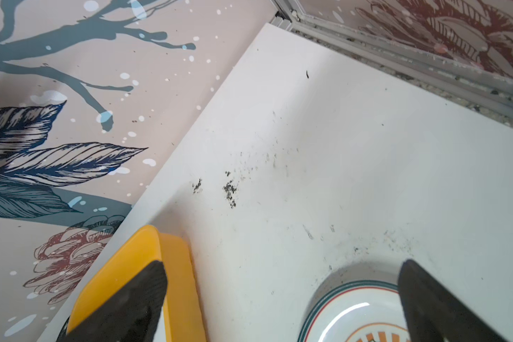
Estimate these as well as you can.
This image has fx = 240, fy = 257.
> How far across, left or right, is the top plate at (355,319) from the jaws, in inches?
2.9 inches to the right
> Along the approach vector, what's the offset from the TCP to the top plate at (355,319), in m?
0.075 meters
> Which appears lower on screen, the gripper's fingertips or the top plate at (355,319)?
the top plate at (355,319)
